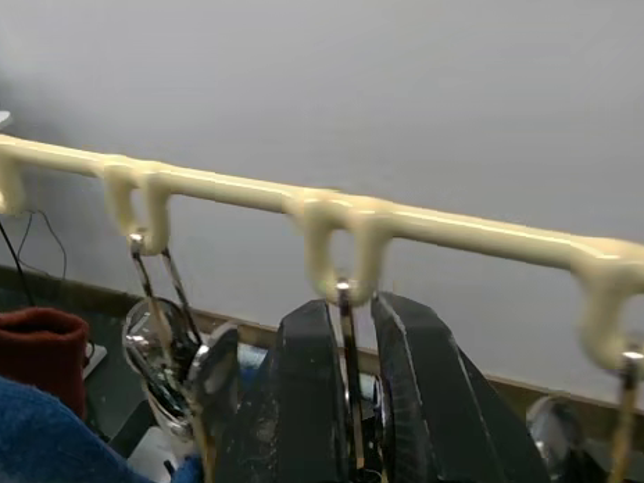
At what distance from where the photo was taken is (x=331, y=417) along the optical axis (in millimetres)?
64

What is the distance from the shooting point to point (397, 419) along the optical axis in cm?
7.3

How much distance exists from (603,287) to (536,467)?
0.04 m

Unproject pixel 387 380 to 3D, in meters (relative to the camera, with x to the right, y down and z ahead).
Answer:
(0.010, 0.021, 0.080)

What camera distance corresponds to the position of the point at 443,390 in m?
0.07

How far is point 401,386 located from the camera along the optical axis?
7.3 cm

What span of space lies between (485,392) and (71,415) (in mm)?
153

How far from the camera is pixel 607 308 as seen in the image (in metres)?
0.10

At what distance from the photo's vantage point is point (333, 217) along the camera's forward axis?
0.354ft

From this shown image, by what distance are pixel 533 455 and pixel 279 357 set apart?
0.03 meters

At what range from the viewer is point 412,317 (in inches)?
3.38

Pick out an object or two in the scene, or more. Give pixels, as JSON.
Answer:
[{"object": "clip", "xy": [349, 382]}]

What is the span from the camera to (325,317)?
8.6 centimetres

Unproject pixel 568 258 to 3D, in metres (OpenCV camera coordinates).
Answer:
(0.043, 0.003, 0.095)

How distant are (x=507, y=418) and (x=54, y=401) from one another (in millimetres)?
158
